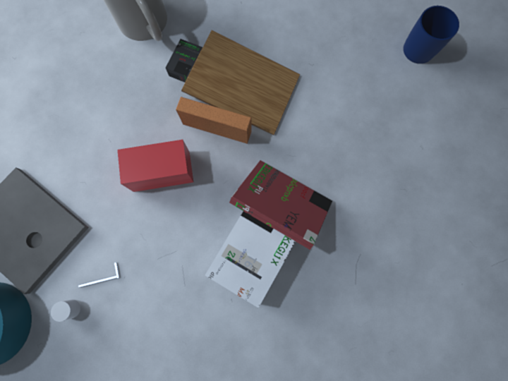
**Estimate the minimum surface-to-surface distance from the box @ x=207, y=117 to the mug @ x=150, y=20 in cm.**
8.2

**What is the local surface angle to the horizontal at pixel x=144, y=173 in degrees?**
0

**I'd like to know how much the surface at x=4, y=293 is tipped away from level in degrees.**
90

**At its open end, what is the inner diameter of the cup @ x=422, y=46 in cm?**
4.3

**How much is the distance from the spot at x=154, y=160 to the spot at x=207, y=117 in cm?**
7.6

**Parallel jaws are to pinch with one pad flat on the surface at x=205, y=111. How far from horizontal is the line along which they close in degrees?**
90

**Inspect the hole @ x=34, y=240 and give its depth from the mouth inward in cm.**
0.6

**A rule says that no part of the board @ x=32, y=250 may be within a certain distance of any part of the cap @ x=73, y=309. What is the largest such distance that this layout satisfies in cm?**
3.8

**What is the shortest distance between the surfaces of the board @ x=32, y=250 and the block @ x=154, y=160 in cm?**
6.6

